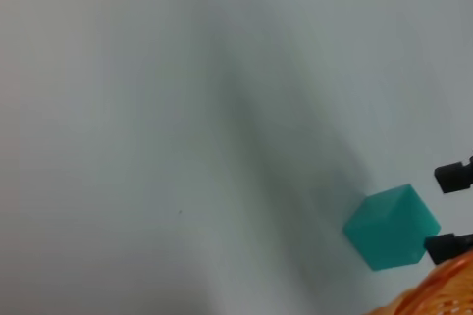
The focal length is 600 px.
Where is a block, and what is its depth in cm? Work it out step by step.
Pixel: (392, 222)
Endpoints: (368, 196), (417, 261)
Size in pixels = sqrt((417 - 368)^2 + (261 - 196)^2) = 81 px
True size ≈ 4.9 cm
Depth = focal length * true size / size in pixels = 600 * 4.9 / 81 = 36.3 cm
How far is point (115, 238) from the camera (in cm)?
30.8
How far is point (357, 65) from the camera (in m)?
0.385
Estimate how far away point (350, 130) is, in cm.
37.6
